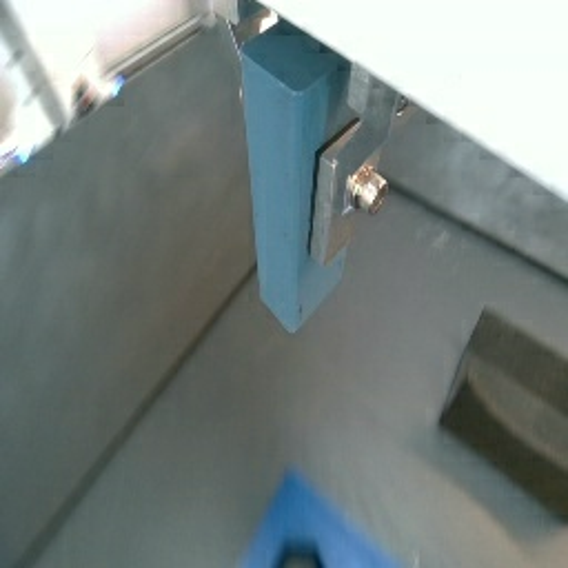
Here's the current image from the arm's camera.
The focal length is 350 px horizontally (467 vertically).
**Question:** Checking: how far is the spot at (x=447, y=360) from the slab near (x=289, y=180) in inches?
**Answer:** 13.2 inches

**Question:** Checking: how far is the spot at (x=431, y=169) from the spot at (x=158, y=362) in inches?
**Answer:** 16.1 inches

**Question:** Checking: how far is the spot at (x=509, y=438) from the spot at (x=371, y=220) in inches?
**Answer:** 10.5 inches

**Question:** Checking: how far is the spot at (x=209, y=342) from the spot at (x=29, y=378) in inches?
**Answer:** 6.8 inches

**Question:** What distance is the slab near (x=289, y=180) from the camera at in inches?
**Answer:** 4.7 inches

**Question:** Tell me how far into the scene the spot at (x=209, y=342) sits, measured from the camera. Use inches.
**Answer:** 15.9 inches

